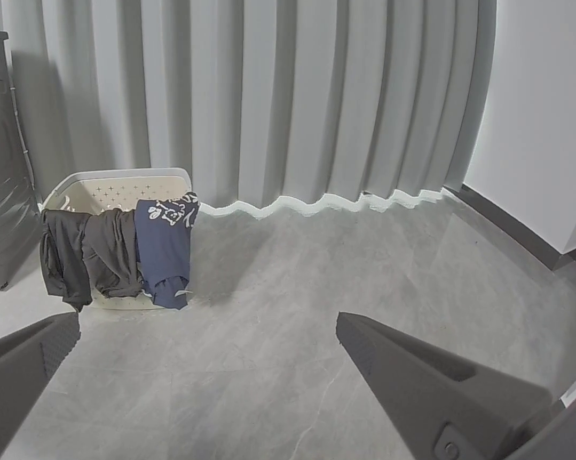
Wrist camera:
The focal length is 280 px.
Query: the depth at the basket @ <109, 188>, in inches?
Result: about 28.5 inches
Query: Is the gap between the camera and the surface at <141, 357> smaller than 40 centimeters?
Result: no
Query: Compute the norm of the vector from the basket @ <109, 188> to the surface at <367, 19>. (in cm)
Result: about 118.1 centimeters
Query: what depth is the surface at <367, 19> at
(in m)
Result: about 0.959 meters
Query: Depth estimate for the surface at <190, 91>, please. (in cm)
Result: about 95.0 centimeters
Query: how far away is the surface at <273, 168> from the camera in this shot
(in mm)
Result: about 1196 millimeters
